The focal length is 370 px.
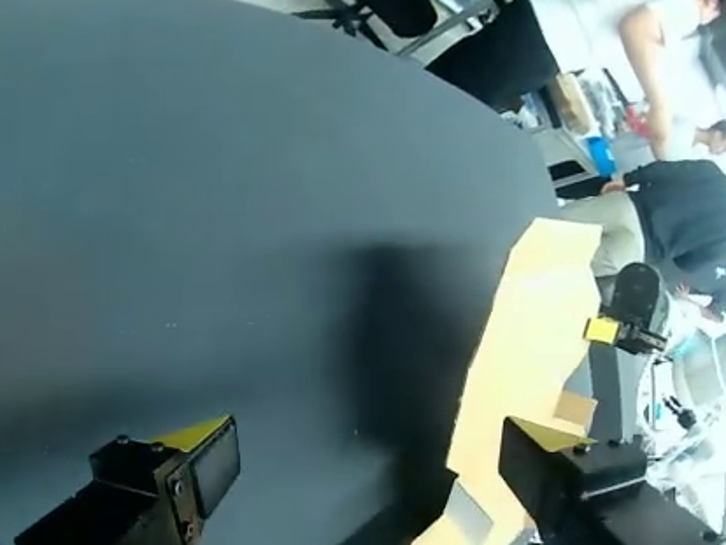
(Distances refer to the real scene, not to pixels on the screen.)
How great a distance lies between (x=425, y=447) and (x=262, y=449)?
0.521 ft

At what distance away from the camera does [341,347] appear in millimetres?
263

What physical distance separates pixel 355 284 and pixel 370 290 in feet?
0.06

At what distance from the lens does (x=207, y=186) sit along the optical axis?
21.8 cm

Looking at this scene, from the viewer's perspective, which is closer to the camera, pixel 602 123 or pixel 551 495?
pixel 551 495

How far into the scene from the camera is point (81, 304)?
152 mm

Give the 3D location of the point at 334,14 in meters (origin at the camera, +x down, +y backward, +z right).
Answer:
(-1.134, -1.329, -0.130)

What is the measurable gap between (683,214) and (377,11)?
1.46 m

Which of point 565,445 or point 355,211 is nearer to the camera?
point 565,445

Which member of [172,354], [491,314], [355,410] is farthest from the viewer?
[355,410]

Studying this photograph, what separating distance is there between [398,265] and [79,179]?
0.846 ft

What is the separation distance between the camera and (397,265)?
1.060ft

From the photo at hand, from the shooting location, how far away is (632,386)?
1222 millimetres

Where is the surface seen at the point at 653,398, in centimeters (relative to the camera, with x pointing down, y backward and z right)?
(122.9, -273.2, 295.3)

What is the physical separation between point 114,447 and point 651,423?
13.809 feet

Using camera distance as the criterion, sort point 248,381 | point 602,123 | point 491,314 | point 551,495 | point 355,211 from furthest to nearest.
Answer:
point 602,123 → point 355,211 → point 491,314 → point 248,381 → point 551,495

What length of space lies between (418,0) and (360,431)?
159.9cm

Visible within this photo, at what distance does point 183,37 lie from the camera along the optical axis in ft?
0.72

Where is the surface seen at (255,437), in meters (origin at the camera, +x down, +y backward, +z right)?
(0.099, -0.201, -0.066)

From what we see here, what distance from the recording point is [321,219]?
0.28m

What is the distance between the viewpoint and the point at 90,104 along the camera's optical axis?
0.17 meters

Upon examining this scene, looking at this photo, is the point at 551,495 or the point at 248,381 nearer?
the point at 551,495

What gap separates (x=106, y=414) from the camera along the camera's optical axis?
147mm
